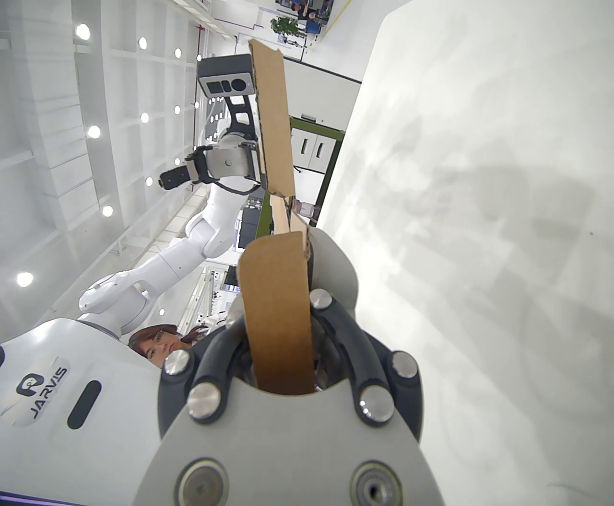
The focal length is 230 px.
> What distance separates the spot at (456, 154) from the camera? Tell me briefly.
22 cm from the camera.
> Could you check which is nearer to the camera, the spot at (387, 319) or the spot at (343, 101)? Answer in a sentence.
Pretty sure it's the spot at (387, 319).
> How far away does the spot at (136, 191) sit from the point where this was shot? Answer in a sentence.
It's about 487 cm away.
